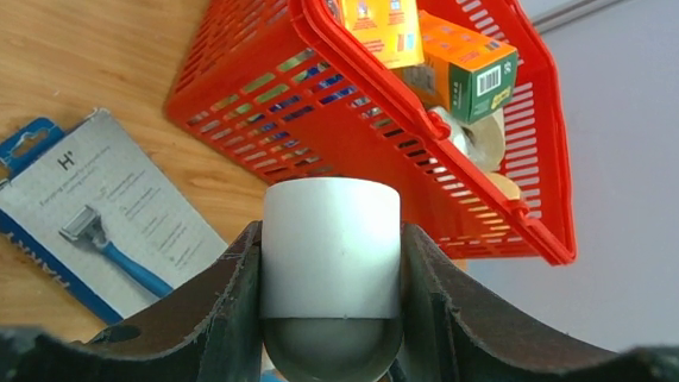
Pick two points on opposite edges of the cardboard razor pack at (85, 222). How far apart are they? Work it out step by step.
Real size: about 11.6 cm
Edges: (37, 265), (152, 163)
Size in the image = sqrt((152 - 37)^2 + (265 - 163)^2) = 154 px
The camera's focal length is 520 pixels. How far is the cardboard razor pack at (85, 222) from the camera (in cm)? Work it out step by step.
Distance from the camera = focal length * real size / size in the image = 520 * 11.6 / 154 = 39.2 cm
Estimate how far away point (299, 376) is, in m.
0.12
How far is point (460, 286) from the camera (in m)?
0.10
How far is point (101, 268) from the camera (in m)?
0.38
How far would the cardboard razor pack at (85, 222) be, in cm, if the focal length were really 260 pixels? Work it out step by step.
Distance from the camera = focal length * real size / size in the image = 260 * 11.6 / 154 = 19.6 cm
